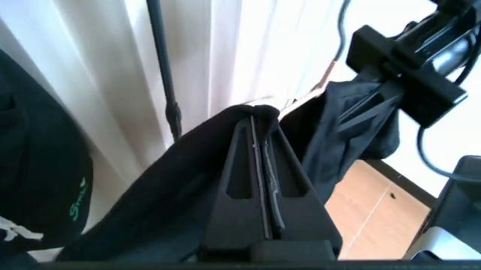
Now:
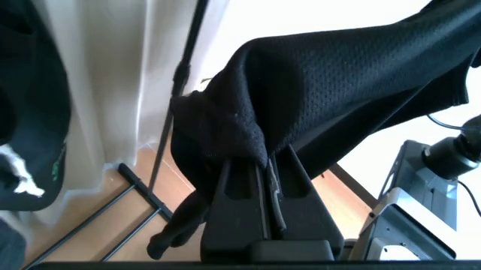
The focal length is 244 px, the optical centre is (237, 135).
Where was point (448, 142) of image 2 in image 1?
out of view
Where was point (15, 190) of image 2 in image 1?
[5, 239]
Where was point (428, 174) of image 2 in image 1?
out of view
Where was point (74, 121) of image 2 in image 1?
[104, 162]
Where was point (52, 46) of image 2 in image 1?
[57, 108]
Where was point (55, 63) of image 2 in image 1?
[59, 122]
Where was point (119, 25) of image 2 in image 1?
[120, 78]
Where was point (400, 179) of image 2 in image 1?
[443, 216]
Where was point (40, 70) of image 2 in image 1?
[35, 133]
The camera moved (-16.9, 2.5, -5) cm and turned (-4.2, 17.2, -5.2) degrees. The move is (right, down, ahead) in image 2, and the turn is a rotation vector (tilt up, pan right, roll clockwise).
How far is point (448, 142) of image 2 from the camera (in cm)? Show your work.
Match in image 1: out of view, so can't triangulate
Depth ≈ 55.1 cm
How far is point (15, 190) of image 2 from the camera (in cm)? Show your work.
Match in image 1: (5, 239)
Lens distortion: small
Corrected for the turn = (5, 239) rotated by (4.2, -17.2, 5.2) degrees = (-199, 228)
Disparity in x = -199 − 15 = -214 px
Pixels from centre = -199 − 237 = -436 px
Depth = (focal length × move right − pixels from centre × move ahead) ÷ disparity = (244 × (-16.9) − (-436) × (-5)) ÷ (-214) = (-4123.6 − 2180) ÷ (-214) = -6303.6 ÷ (-214) = 29.5 cm
